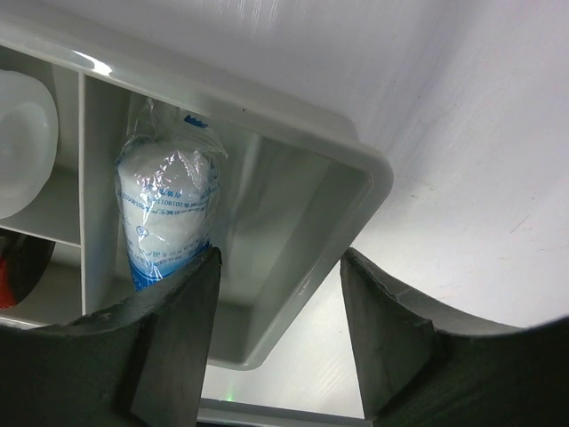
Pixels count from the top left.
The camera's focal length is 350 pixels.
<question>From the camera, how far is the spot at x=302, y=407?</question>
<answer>31.0 centimetres.</answer>
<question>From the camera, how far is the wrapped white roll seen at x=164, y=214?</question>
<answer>11.4 centimetres.</answer>
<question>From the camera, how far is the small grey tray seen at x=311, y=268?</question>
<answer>12.8 centimetres.</answer>
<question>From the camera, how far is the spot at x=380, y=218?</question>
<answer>15.6 centimetres.</answer>
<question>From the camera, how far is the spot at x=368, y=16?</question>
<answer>10.3 centimetres.</answer>
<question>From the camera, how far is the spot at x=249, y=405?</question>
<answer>31.1 centimetres.</answer>
